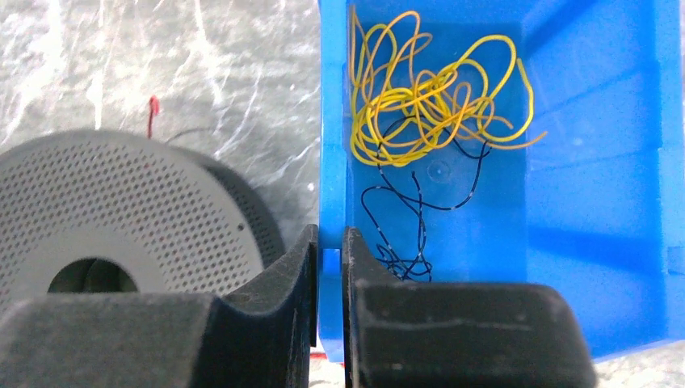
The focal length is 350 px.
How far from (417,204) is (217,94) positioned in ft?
0.553

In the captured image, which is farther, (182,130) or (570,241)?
(182,130)

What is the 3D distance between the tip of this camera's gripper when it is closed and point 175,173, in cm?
10.5

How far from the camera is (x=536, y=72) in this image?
0.241 m

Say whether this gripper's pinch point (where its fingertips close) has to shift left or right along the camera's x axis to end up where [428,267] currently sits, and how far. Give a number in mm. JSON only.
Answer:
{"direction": "right", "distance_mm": 62}

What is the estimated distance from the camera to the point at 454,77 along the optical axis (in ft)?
0.807

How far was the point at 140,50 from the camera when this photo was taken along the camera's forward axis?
0.861 ft

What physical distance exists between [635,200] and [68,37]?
0.385 m

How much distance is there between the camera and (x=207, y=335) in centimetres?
3.9

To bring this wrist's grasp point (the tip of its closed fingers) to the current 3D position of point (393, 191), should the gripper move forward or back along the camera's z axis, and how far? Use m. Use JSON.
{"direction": "forward", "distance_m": 0.103}

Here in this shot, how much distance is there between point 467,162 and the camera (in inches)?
10.00

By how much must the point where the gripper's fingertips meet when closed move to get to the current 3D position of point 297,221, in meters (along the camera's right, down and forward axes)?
(-0.032, 0.002, 0.110)

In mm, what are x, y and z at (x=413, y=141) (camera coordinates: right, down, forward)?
(45, -36, 246)

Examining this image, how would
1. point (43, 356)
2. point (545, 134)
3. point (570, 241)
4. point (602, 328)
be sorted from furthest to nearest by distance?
point (545, 134)
point (570, 241)
point (602, 328)
point (43, 356)

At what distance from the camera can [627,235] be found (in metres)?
0.172

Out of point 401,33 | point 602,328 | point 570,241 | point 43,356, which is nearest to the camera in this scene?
point 43,356

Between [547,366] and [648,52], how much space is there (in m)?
0.203

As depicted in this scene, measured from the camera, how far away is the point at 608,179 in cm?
18.6

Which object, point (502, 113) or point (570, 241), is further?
point (502, 113)

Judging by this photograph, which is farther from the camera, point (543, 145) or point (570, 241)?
point (543, 145)

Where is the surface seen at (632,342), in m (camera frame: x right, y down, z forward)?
(0.132, 0.070, 0.162)

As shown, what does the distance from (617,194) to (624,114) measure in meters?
0.041

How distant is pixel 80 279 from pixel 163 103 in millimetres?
132

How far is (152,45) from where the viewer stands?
26.2 cm

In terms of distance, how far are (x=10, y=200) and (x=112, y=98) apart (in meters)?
0.102

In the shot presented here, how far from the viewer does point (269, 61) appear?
262 millimetres

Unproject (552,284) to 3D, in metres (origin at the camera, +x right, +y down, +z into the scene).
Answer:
(0.130, 0.058, 0.222)
